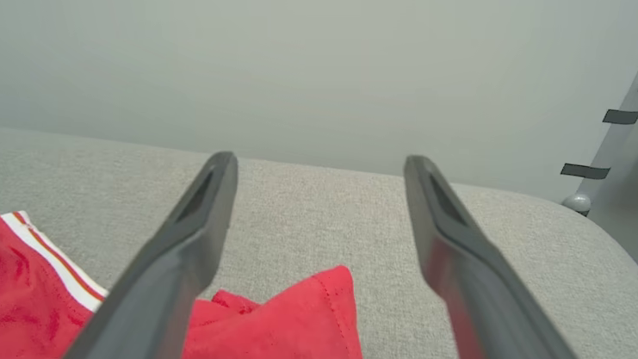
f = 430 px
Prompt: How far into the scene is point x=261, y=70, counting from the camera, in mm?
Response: Somewhere near 593 mm.

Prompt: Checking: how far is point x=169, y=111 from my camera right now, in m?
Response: Maybe 0.651 m.

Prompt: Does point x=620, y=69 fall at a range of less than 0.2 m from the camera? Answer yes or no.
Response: no

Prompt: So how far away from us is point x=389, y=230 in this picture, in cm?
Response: Its depth is about 36.7 cm.

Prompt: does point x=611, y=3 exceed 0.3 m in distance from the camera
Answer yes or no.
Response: yes

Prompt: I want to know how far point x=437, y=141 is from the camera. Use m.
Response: About 0.634 m.

